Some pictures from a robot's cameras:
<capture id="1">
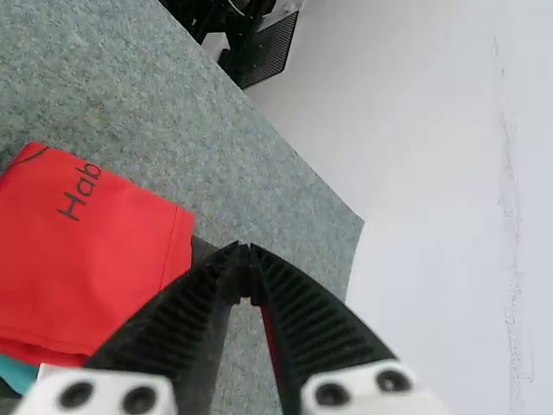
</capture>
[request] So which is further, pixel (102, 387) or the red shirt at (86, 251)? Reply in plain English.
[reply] The more distant is the red shirt at (86, 251).
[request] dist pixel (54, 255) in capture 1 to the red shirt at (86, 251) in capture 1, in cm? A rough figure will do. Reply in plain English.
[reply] Looks like 2 cm.
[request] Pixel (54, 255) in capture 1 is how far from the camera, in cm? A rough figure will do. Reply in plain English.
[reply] The camera is 26 cm from pixel (54, 255) in capture 1.
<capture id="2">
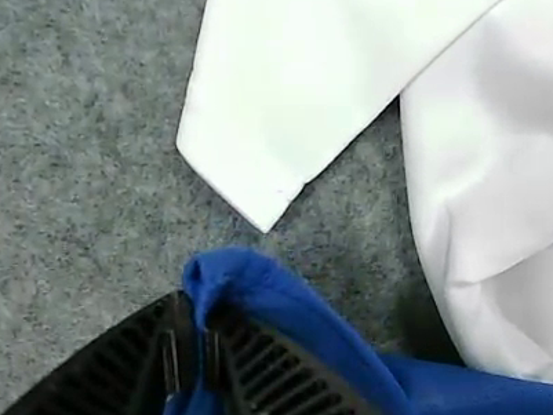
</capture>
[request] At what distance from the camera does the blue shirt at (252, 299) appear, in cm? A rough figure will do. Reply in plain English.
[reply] 13 cm, roughly.
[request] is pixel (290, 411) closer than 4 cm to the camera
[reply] no
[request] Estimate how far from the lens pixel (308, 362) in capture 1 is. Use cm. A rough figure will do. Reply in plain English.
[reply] Its depth is about 8 cm.
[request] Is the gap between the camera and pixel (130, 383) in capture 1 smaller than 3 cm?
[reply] no
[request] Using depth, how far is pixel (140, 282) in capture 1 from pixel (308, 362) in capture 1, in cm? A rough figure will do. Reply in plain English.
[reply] It's about 22 cm.
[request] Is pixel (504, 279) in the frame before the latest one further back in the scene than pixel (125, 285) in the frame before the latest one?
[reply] yes
